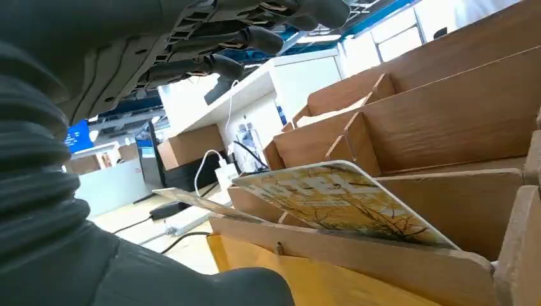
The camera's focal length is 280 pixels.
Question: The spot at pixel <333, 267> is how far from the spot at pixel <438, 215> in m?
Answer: 0.047

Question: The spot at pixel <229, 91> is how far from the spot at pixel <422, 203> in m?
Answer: 0.666

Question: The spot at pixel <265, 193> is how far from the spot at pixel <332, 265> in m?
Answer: 0.047

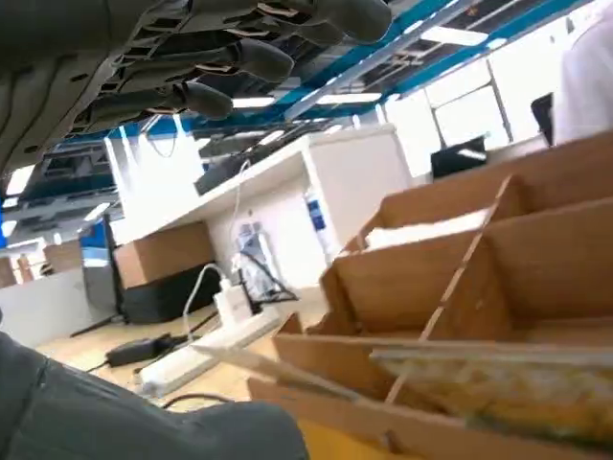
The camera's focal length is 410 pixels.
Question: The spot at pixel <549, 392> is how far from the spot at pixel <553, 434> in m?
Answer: 0.033

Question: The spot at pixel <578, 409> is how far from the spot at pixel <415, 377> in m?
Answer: 0.034

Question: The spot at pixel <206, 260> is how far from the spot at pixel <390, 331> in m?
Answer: 1.060

